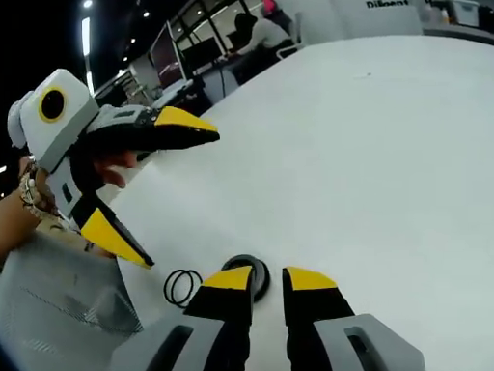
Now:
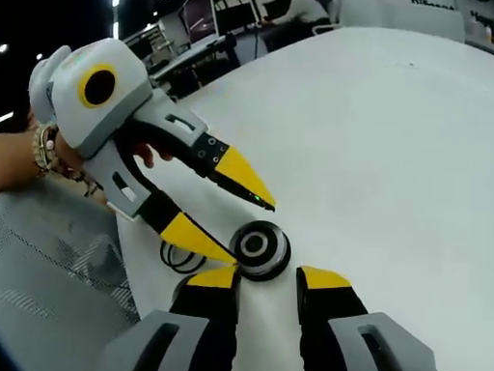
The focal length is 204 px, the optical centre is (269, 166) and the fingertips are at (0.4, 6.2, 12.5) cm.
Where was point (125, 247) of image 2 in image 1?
[132, 292]
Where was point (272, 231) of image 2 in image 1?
[252, 262]
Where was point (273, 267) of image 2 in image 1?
[255, 291]
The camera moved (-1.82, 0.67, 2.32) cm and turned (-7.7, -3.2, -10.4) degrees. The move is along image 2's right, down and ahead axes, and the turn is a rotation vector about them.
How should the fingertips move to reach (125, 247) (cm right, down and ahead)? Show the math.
In image 1: (132, 292)
Lens distortion: too large to triangulate
Estimated depth: about 18.3 cm
Right of the camera: about -16.8 cm
Down from the camera: about 9.5 cm
Offset = (right, down, depth) - fingertips = (-16.8, 9.5, 18.3) - (0.4, 6.2, 12.5) = (-17.2, 3.3, 5.8) cm
Between the fingers? no
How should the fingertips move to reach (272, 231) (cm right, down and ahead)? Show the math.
In image 1: (252, 262)
Lens distortion: too large to triangulate
Estimated depth: about 13.4 cm
Right of the camera = (x - centre x) * depth / focal length = (272 - 269) * 13.4 / 204 = 0.2 cm
Down from the camera = (y - centre y) * depth / focal length = (231 - 166) * 13.4 / 204 = 4.3 cm
Offset = (right, down, depth) - fingertips = (0.2, 4.3, 13.4) - (0.4, 6.2, 12.5) = (-0.2, -1.9, 0.9) cm
Between the fingers? maybe
